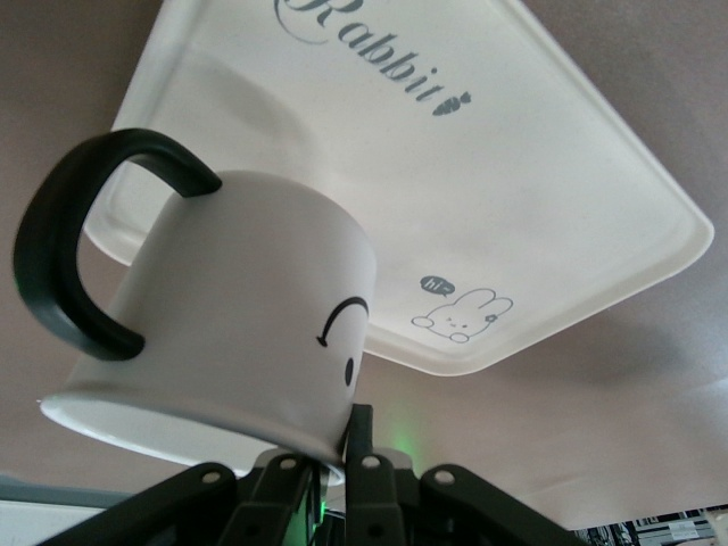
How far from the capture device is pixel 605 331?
34.9 cm

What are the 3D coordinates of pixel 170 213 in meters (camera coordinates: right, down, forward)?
(-0.064, -0.021, 0.142)

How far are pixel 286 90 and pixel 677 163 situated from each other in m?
0.20

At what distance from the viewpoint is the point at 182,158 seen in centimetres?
12.8

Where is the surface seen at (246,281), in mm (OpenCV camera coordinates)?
(-34, 1, 123)

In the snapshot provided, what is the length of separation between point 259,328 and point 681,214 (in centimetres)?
24.7

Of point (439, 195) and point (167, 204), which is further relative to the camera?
point (439, 195)

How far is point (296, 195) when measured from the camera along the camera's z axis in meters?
0.15

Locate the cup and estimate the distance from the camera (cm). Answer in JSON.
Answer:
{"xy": [226, 341], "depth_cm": 11.2}

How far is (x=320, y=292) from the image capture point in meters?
0.13

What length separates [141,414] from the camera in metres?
0.15

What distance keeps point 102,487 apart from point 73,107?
631mm

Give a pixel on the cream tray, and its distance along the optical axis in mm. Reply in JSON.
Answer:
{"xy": [478, 170], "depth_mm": 217}

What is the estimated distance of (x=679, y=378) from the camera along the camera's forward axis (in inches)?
16.79

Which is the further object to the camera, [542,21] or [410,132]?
[410,132]

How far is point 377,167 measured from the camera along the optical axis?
21.3cm

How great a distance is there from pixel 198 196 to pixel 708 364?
0.47 meters

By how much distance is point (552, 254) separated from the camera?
26.8cm
